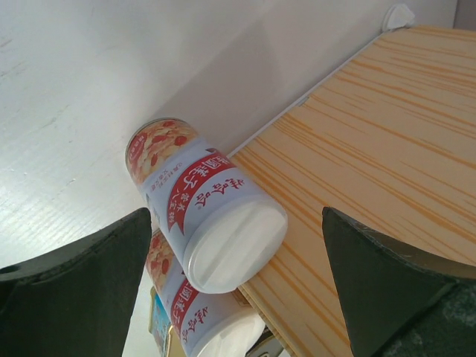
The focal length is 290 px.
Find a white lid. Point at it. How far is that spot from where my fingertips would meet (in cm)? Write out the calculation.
Where the fingertips would meet: at (235, 215), depth ≈ 14.9 cm
White lid: at (235, 242), depth ≈ 15.5 cm
Ahead = object depth - fingertip depth = 15.5 - 14.9 = 0.6 cm
Right of the fingertips ≈ 0.0 cm
Down from the fingertips ≈ 1.5 cm
Straight-line distance = sqrt(ahead^2 + right^2 + down^2) = sqrt(0.6^2 + 0.0^2 + 1.5^2) = 1.6 cm
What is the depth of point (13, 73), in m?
0.163
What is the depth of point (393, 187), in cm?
19.8
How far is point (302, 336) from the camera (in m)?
0.161
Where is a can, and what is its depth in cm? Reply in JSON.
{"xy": [222, 224], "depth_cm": 14.6}
